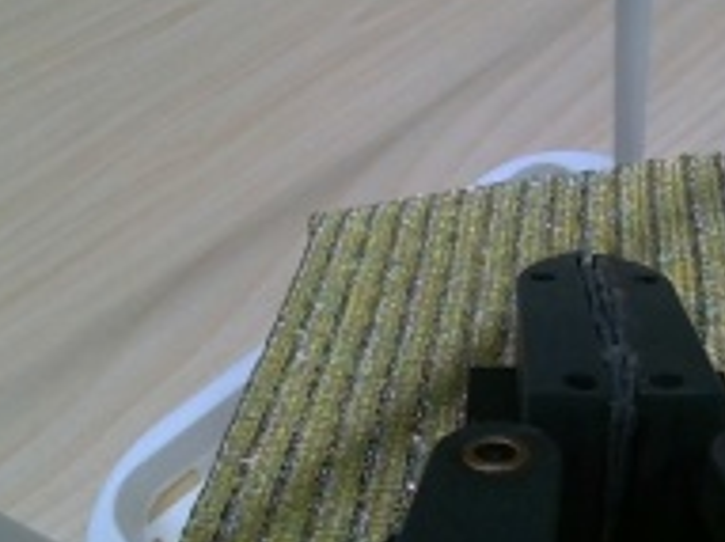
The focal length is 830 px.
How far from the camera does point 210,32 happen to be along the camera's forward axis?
33.2 cm

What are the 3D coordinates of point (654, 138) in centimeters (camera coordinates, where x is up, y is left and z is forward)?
(4.3, -9.4, 25.3)

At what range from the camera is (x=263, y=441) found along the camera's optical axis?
0.491 feet

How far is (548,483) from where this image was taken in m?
0.068

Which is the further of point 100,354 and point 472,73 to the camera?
point 472,73

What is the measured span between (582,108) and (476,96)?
0.037 meters

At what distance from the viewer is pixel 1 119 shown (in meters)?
0.328

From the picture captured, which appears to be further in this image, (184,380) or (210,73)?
(210,73)

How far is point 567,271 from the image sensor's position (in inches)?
4.81

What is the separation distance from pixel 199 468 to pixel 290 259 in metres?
0.072

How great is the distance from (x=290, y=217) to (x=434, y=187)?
0.047 meters

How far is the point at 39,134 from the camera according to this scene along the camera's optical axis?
0.319 meters

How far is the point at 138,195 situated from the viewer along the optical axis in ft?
0.956

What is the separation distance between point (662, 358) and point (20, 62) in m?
0.318

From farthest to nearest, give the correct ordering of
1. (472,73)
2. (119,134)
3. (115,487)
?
(119,134), (472,73), (115,487)

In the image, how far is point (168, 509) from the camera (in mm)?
213

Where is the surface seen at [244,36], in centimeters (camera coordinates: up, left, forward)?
(8.9, 4.2, 32.7)
